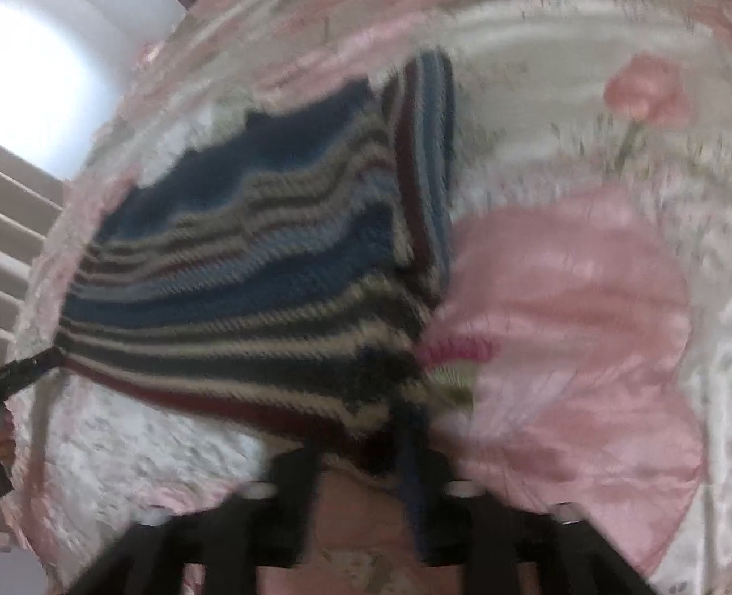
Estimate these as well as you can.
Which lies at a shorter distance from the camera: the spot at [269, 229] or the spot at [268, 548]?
spot at [268, 548]

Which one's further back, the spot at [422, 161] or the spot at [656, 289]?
spot at [422, 161]

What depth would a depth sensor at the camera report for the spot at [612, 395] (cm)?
9.7

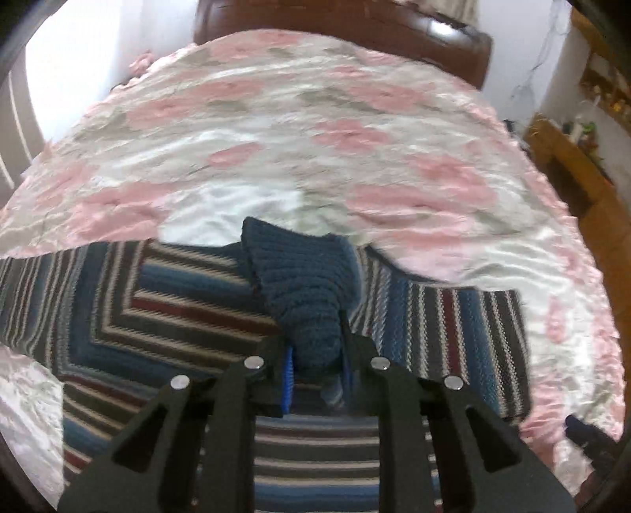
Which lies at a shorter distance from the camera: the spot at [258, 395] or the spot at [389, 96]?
spot at [258, 395]

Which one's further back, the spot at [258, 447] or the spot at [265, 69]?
spot at [265, 69]

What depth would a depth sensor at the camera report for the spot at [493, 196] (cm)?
40.9

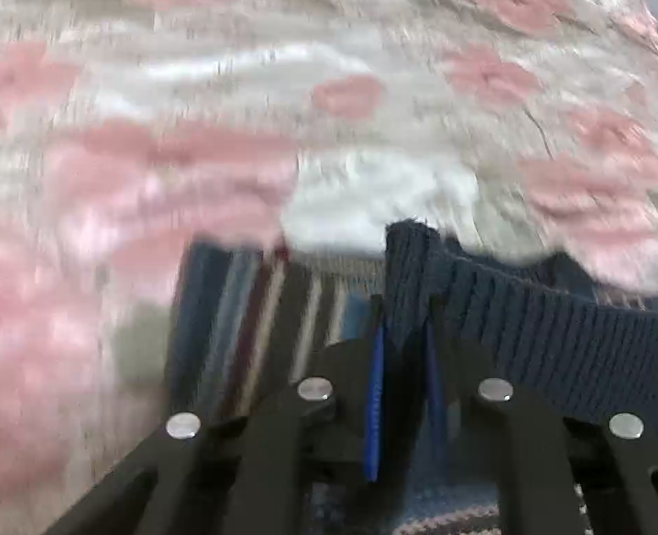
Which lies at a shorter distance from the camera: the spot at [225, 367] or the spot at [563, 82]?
spot at [225, 367]

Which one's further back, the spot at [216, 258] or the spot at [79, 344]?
spot at [216, 258]

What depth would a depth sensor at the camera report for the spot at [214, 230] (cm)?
29.8

